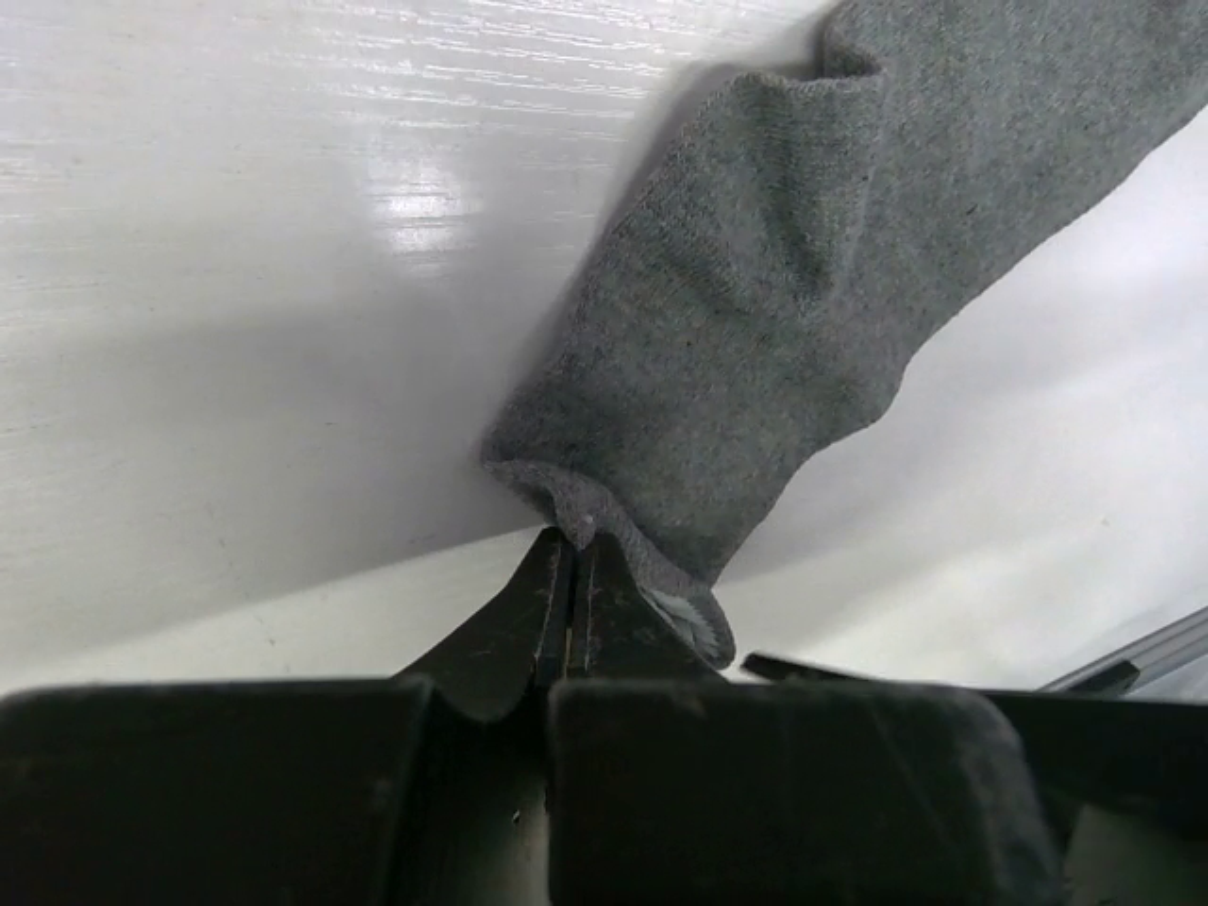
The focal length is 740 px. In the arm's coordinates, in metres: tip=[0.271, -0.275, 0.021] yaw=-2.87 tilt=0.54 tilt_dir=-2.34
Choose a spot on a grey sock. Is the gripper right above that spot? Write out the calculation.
Grey sock: at (823, 216)
Going straight down, the gripper lands at: (557, 513)
Offset right in the picture ≈ 0.051 m
Offset up in the picture ≈ 0.059 m
Picture right, in the arm's axes = (cos(yaw), sin(yaw)) = (cos(-2.87), sin(-2.87)) = (-0.963, -0.268)
Picture up, in the arm's axes = (-sin(yaw), cos(yaw)) = (0.268, -0.963)
Move = offset right × picture right + offset up × picture up = 0.051 × (-0.963, -0.268) + 0.059 × (0.268, -0.963) = (-0.033, -0.070) m
Target = tip + move = (0.271, -0.275) + (-0.033, -0.070) = (0.238, -0.345) m
Length of the move = √((-0.033)² + (-0.070)²) = 0.077 m
Lined up (within 0.02 m)? 0.077 ≥ 0.02, so no
